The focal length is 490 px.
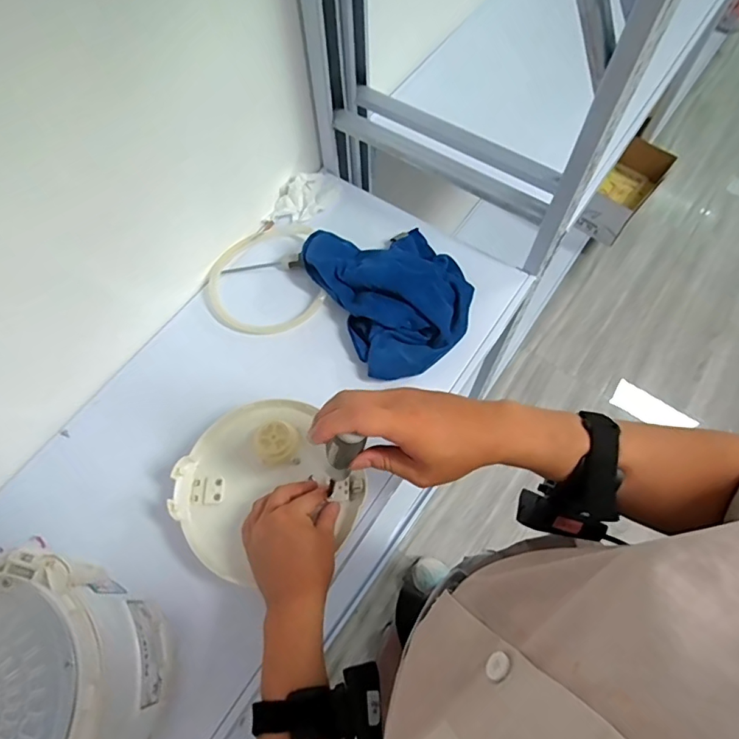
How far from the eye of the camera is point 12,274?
2.076 feet

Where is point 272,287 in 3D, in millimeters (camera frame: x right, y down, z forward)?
(-145, -122, 726)

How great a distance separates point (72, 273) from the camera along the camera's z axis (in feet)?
2.223

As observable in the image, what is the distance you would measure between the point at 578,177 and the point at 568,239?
1.284 m

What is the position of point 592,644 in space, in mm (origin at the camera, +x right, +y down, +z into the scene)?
(106, 131, 233)

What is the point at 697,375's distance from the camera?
1700 millimetres

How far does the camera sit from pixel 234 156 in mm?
734

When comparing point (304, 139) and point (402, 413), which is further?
point (304, 139)

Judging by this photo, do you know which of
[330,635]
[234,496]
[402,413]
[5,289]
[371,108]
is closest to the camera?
[402,413]

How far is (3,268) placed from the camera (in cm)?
62.7

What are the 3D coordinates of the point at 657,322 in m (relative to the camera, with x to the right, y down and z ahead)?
(0.988, -0.159, 1.677)

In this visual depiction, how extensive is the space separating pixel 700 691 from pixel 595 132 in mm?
524

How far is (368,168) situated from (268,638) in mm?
796

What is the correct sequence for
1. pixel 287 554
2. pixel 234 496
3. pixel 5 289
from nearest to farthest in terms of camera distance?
1. pixel 287 554
2. pixel 234 496
3. pixel 5 289

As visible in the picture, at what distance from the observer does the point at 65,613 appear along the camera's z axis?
1.239 ft

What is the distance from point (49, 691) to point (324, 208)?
0.676m

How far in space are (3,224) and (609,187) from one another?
6.372ft

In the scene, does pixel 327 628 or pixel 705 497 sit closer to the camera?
pixel 705 497

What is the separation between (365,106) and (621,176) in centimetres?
146.5

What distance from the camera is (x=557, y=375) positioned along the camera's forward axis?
1669 millimetres

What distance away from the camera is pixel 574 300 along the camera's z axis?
186.7 cm

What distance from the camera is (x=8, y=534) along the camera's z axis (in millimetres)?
585

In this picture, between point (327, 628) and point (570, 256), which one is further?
point (570, 256)
